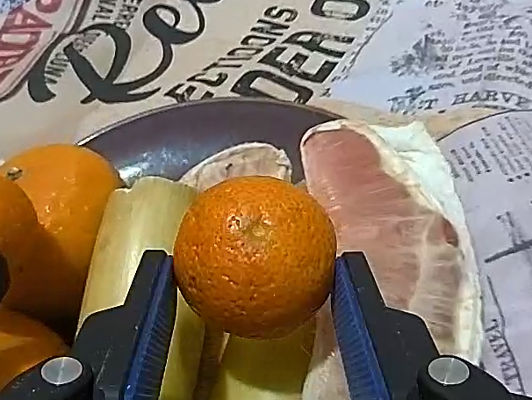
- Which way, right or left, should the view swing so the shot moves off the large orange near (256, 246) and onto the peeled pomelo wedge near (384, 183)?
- right
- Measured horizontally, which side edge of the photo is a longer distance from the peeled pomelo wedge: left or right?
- left
